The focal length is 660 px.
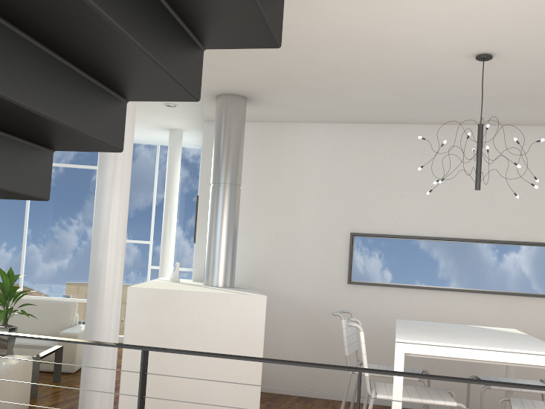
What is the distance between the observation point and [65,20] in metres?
1.42

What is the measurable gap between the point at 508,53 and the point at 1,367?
321 centimetres

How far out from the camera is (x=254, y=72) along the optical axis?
163 inches

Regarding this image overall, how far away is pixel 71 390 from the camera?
4752 millimetres

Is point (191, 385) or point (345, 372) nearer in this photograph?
point (191, 385)

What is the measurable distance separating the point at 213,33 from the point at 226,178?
106 inches

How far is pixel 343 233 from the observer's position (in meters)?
5.28

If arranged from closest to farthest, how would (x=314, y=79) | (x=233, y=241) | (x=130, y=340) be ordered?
(x=130, y=340), (x=314, y=79), (x=233, y=241)

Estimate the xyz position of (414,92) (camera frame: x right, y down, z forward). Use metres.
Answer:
(0.92, -0.73, 4.38)

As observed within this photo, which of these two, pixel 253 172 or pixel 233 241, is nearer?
pixel 233 241

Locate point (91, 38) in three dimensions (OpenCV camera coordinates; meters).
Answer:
(-0.42, -0.39, 1.53)

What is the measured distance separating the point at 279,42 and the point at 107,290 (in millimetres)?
1355

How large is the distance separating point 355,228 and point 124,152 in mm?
2779

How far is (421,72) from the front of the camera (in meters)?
3.96

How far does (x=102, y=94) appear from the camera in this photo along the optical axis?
1.93 m

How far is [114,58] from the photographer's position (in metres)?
1.67

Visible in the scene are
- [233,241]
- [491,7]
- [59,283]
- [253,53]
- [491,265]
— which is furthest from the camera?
[59,283]

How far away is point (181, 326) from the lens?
3.48 m

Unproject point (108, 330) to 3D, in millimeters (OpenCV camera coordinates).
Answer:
(-698, 538, 2763)

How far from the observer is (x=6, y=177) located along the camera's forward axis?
1879 mm

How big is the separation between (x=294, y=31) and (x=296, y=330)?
265cm

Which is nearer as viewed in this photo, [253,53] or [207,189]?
[253,53]

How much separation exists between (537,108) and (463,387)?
2091 mm
